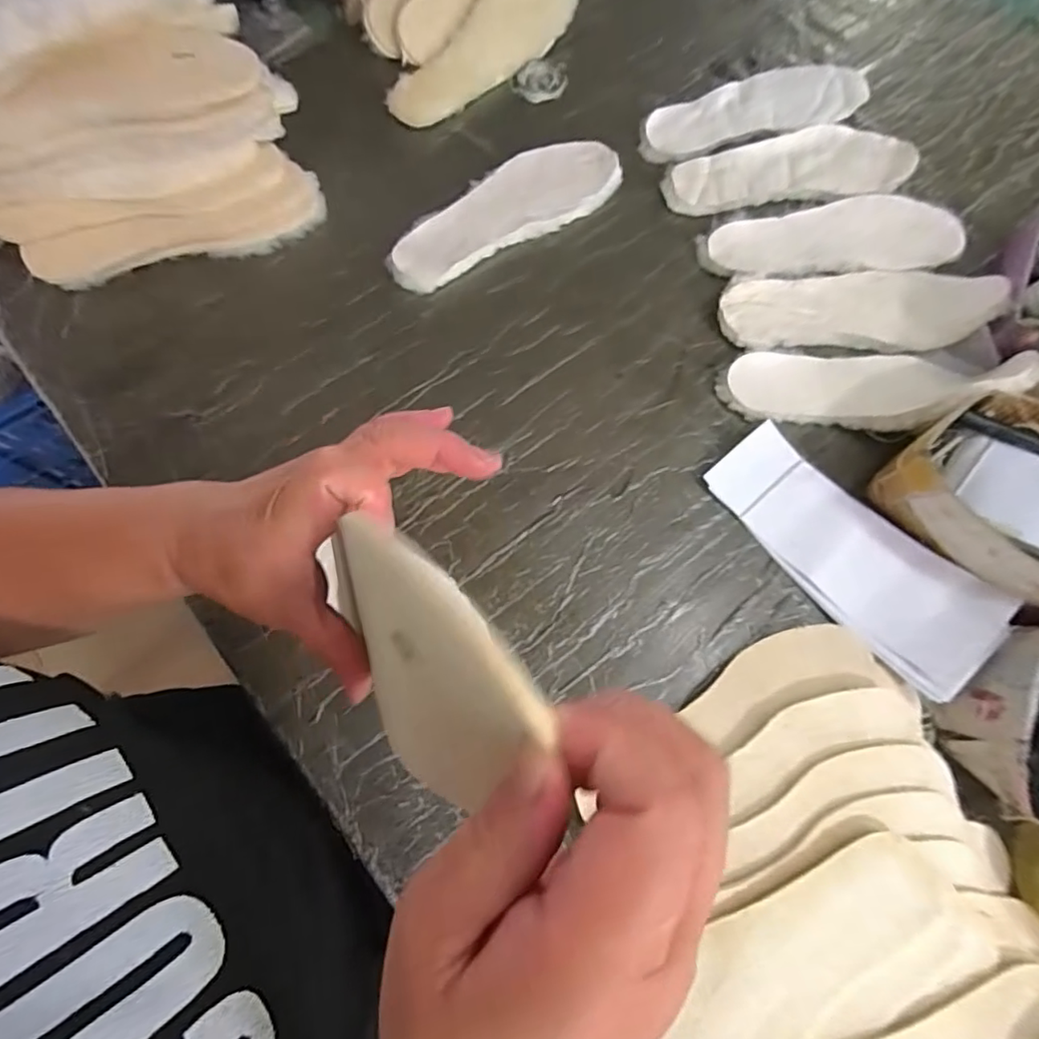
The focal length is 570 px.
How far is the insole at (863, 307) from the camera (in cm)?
59.0
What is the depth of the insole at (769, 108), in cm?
67.4
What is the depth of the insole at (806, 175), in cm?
64.5
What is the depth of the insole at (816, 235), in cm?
62.5
